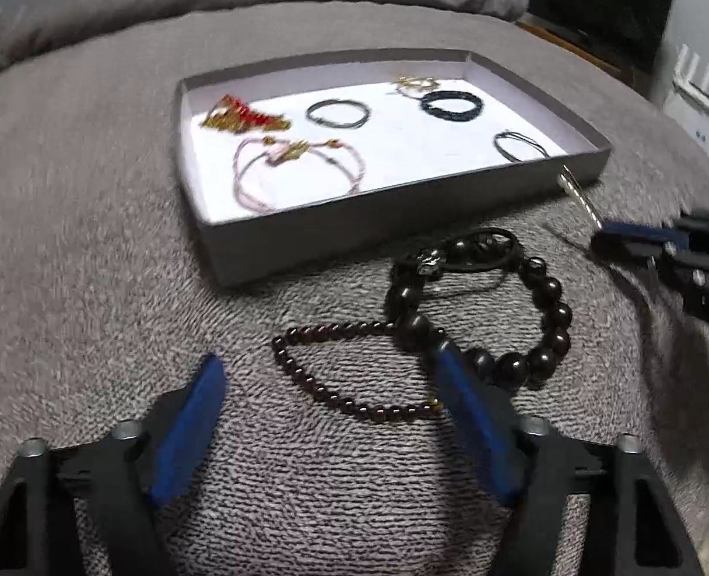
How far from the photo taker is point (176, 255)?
0.15 metres

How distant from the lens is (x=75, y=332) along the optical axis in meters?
0.12

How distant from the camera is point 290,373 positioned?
12.8cm

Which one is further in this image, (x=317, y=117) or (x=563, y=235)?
(x=317, y=117)

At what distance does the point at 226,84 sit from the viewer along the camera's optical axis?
23.5 centimetres

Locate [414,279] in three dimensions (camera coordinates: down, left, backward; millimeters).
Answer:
(-3, -26, -152)

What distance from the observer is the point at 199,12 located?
1.660 feet

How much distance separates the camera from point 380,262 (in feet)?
0.54

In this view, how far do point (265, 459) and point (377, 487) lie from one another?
0.123 feet

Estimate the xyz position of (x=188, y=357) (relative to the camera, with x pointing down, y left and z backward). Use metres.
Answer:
(0.028, 0.063, -0.126)

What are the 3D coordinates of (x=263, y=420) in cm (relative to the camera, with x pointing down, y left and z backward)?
(4.6, 3.1, -11.5)

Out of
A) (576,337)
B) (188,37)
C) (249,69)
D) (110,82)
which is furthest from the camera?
(188,37)

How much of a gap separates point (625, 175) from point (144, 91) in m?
0.47

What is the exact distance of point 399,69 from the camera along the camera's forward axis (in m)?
0.29

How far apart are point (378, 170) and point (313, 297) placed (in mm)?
98

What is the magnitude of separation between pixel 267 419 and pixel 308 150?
0.17 m

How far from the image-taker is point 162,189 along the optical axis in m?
0.18

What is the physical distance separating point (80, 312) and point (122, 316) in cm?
2.4

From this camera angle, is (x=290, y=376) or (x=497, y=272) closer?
(x=290, y=376)

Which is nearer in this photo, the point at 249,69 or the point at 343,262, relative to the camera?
the point at 343,262

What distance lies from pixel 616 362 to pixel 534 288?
0.06m

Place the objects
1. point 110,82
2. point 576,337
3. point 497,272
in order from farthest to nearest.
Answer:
point 110,82
point 497,272
point 576,337

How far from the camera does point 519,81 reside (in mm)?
271
